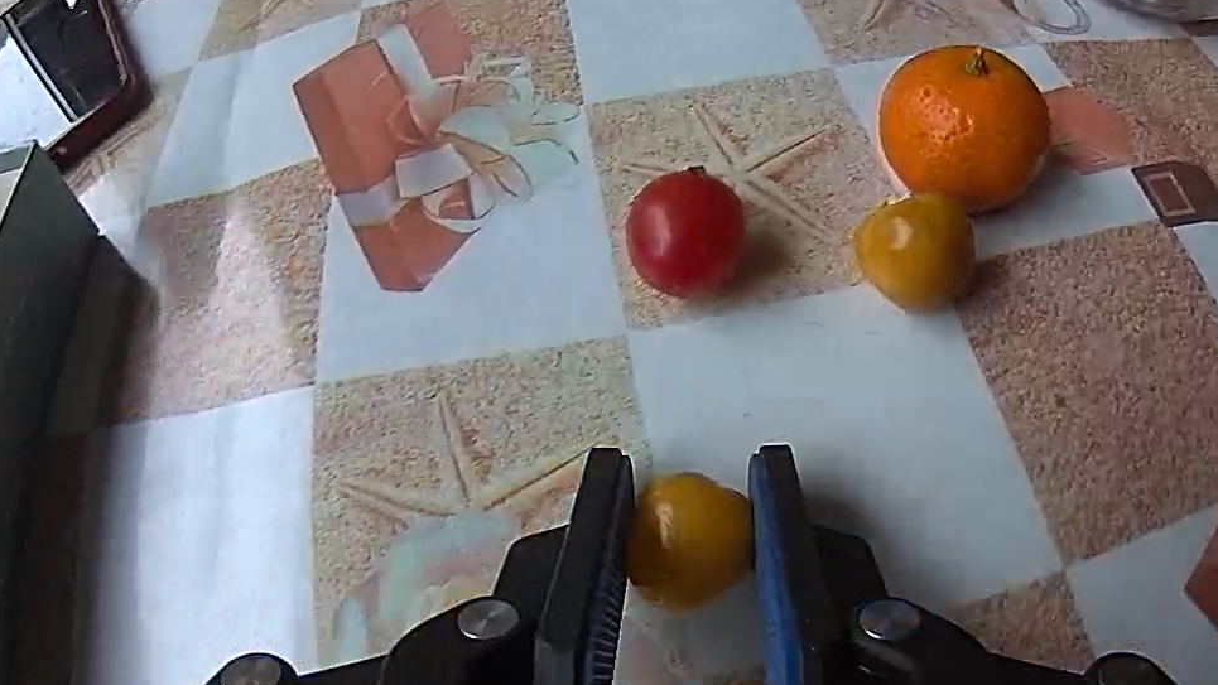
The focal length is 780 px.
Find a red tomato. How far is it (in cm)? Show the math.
Pixel: (684, 232)
Edge pixels: (676, 172), (697, 299)
Size in pixels = √((697 - 676)² + (299 - 172)²) = 129 px
True size ≈ 2.4 cm
Depth = focal length · true size / size in pixels = 780 · 2.4 / 129 = 14.5 cm
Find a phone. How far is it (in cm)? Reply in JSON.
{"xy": [53, 66], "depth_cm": 20.9}
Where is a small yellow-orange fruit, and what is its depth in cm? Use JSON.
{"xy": [687, 541], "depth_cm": 10.4}
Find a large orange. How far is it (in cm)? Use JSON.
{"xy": [964, 129], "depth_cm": 14.3}
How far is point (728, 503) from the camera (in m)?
0.108
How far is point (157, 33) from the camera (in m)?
0.227
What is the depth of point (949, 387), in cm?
13.8
